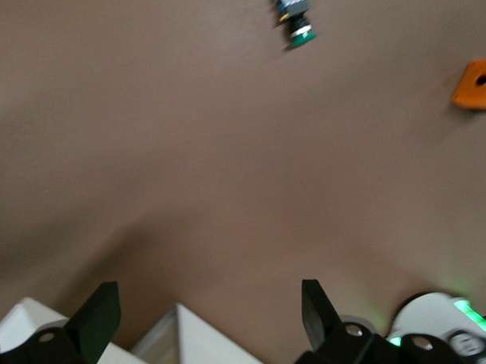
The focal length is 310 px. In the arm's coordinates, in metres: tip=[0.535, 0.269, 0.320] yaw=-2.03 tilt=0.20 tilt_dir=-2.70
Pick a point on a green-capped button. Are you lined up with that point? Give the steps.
Green-capped button: pixel (296, 16)
Spot straight below the gripper: (188, 162)
Error right in the picture ≈ 0.159 m
Error up in the picture ≈ 0.207 m
Picture right, in the arm's axes = (cos(yaw), sin(yaw)) = (cos(-2.03), sin(-2.03)) = (-0.443, -0.896)
Picture up, in the arm's axes = (-sin(yaw), cos(yaw)) = (0.896, -0.443)
Move = error right × picture right + error up × picture up = 0.159 × (-0.443, -0.896) + 0.207 × (0.896, -0.443) = (0.115, -0.234) m
New position = tip + move = (0.535, 0.269) + (0.115, -0.234) = (0.650, 0.035) m
Distance to move = √(0.115² + (-0.234)²) = 0.261 m
Lined up (within 0.02 m)? 0.261 ≥ 0.02, so no
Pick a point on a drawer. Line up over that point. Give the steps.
Drawer: pixel (186, 335)
Spot straight below the gripper: (188, 162)
Error right in the picture ≈ -0.018 m
Error up in the picture ≈ -0.242 m
Picture right, in the arm's axes = (cos(yaw), sin(yaw)) = (cos(-2.03), sin(-2.03)) = (-0.443, -0.896)
Picture up, in the arm's axes = (-sin(yaw), cos(yaw)) = (0.896, -0.443)
Move = error right × picture right + error up × picture up = -0.018 × (-0.443, -0.896) + (-0.242) × (0.896, -0.443) = (-0.209, 0.123) m
New position = tip + move = (0.535, 0.269) + (-0.209, 0.123) = (0.326, 0.392) m
Distance to move = √((-0.209)² + 0.123²) = 0.243 m
Lined up before the move (within 0.02 m)? 0.243 ≥ 0.02, so no
